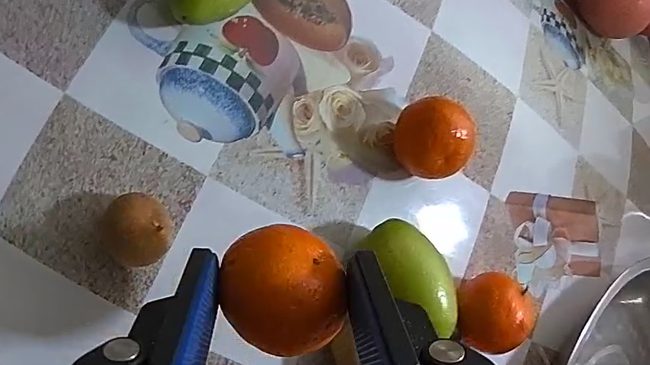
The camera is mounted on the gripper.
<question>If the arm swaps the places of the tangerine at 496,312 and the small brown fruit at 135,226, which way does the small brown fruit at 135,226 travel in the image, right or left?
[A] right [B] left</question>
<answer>[A]</answer>
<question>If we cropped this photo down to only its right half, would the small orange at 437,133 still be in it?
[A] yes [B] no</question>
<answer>[A]</answer>
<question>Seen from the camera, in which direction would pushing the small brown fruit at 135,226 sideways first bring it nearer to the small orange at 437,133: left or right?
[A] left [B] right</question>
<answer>[B]</answer>
